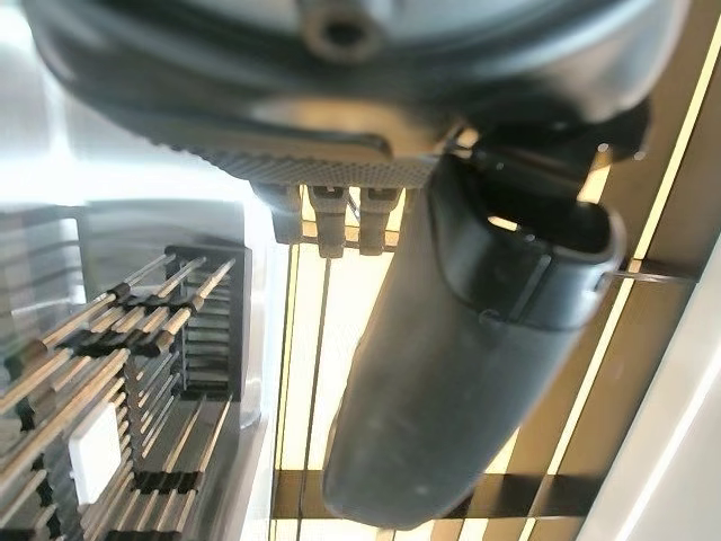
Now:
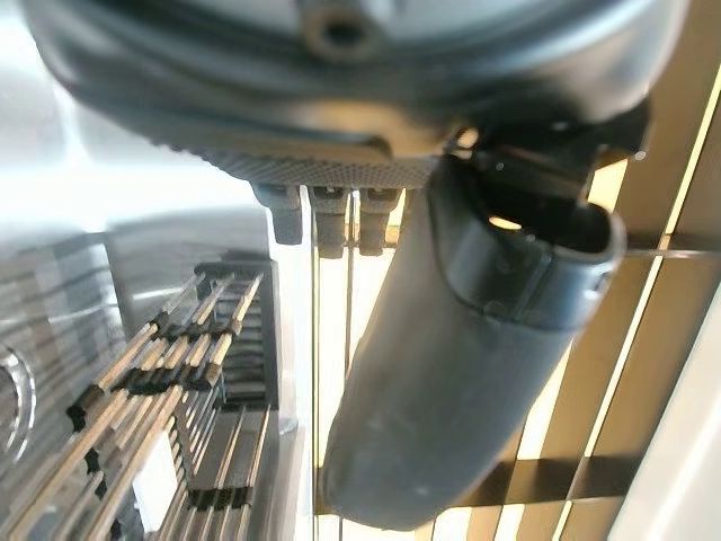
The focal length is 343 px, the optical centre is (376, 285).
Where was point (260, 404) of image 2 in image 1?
[222, 394]
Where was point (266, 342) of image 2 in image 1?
[233, 330]
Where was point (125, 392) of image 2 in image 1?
[69, 351]
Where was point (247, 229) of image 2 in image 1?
[223, 215]
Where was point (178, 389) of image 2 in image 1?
[125, 352]
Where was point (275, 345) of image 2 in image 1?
[242, 334]
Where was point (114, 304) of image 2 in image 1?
[79, 281]
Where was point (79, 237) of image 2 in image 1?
[49, 208]
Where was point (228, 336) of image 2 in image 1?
[187, 310]
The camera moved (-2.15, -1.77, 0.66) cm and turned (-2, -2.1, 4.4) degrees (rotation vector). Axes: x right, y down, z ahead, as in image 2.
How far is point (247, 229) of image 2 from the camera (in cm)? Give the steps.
Match in image 1: (223, 215)
Lens distortion: small
Corrected for the turn = (223, 215) rotated by (2, 2.1, -4.4) degrees = (232, 215)
Shift in x = 232 - 247 = -15 px
Pixels from centre = 232 - 376 = -144 px
Depth = (focal length × move right - pixels from centre × move ahead) / shift = (343 × (-2.15) - (-144) × 0.66) / (-15) = (-737.45 - (-95.04)) / (-15) = -642.41 / (-15) = 42.8 cm
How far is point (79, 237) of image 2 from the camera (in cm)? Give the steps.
Match in image 1: (49, 208)
Lens distortion: small
Corrected for the turn = (49, 208) rotated by (2, 2.1, -4.4) degrees = (65, 222)
Shift in y = 222 - 237 = -15 px
Pixels from centre = 222 - 285 = -63 px
Depth = (focal length × move down - pixels from centre × move ahead) / shift = (343 × (-1.77) - (-63) × 0.66) / (-15) = (-607.11 - (-41.58)) / (-15) = -565.53 / (-15) = 37.7 cm
